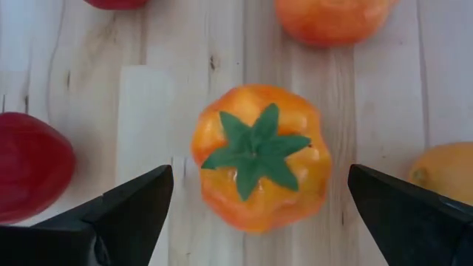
Which gripper-frame move puts the fingers right at the orange tomato located at x=275, y=205? Measure in centimeters. -> 0.6 centimeters right; 1.0 centimeters down; 0.7 centimeters back
I want to know the distance between the gripper fingertips and the red tomato located at x=37, y=154. Measure in centimeters. -> about 13.4 centimeters
